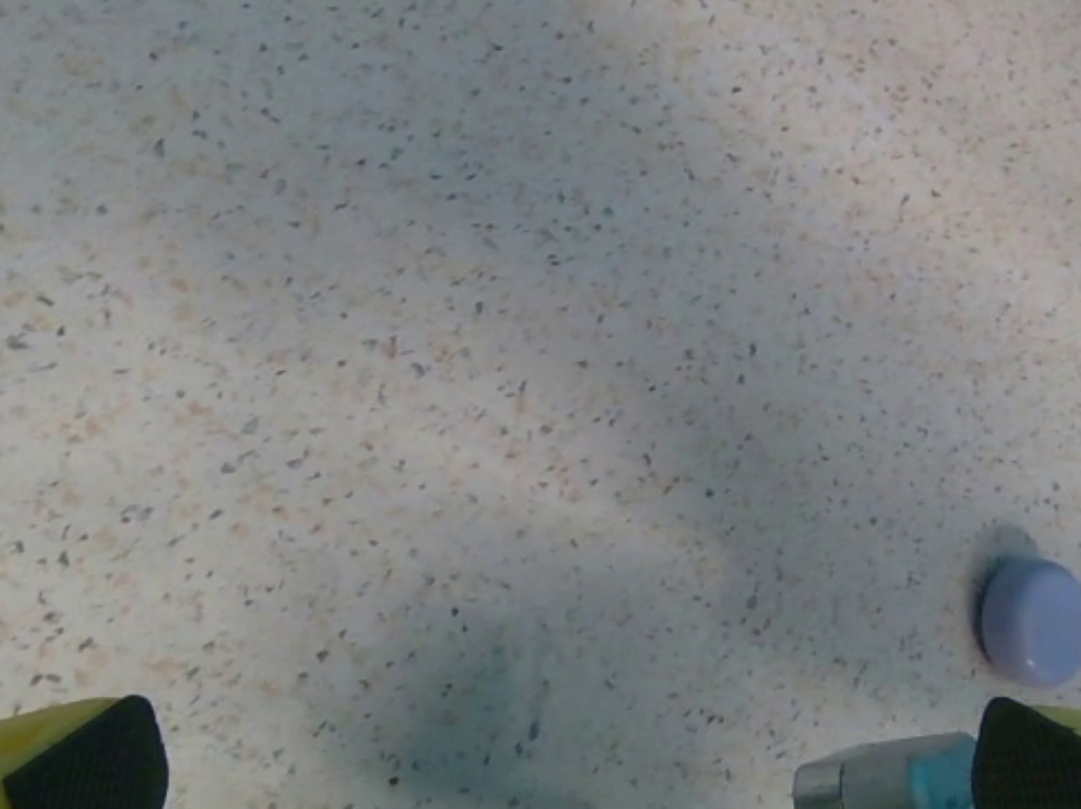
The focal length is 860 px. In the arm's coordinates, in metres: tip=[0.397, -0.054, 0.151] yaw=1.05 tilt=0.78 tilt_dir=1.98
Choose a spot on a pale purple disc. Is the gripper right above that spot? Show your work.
Pale purple disc: pixel (1038, 621)
Where the gripper would land: (291, 633)
Gap right in the image ≈ 0.266 m
Gap up in the image ≈ -0.008 m
Image right, in the arm's axes = (cos(yaw), sin(yaw)) = (cos(1.05), sin(1.05)) = (0.498, 0.867)
Image up, in the arm's axes = (-sin(yaw), cos(yaw)) = (-0.867, 0.498)
Move = gap right × image right + gap up × image up = 0.266 × (0.498, 0.867) + (-0.008) × (-0.867, 0.498) = (0.139, 0.227) m
Goal = tip + move = (0.397, -0.054) + (0.139, 0.227) = (0.536, 0.173) m
Distance to move = √(0.139² + 0.227²) = 0.266 m
Lined up (within 0.02 m)? 0.266 ≥ 0.02, so no
